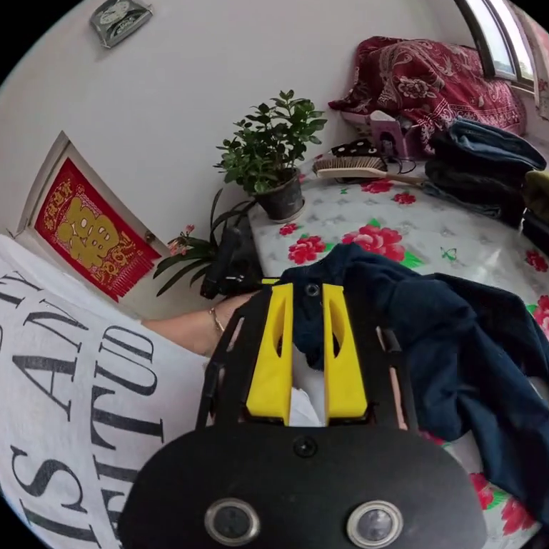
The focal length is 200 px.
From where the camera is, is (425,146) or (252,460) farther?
(425,146)

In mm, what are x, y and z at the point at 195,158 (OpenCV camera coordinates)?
(-378, -540, 824)

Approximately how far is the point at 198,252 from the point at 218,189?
0.34 metres

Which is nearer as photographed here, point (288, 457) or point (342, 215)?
point (288, 457)

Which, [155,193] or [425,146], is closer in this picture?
[425,146]

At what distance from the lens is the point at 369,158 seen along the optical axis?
0.72 meters

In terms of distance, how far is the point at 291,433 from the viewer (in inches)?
1.71

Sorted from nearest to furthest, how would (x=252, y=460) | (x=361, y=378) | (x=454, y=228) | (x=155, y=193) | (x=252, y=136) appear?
(x=252, y=460) → (x=361, y=378) → (x=454, y=228) → (x=252, y=136) → (x=155, y=193)

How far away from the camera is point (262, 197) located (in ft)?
2.34

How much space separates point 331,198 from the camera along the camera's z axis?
77.9 centimetres

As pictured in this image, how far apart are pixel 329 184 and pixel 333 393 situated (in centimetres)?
95.2

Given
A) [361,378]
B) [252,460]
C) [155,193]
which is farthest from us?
[155,193]

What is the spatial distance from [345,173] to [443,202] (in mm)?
408

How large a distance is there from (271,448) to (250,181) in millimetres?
691

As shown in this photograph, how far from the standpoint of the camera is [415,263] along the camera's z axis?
435 mm

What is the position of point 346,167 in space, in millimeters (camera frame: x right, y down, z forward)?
(296, -463, 755)

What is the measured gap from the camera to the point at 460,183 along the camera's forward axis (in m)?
0.40

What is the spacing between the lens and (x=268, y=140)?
2.027ft

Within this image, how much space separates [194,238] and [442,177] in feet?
3.61

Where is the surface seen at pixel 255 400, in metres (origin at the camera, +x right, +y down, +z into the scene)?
(-0.007, 0.042, 0.059)

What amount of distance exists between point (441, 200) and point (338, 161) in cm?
47.3

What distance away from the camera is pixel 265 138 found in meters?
0.61

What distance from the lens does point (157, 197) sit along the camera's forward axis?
0.86m
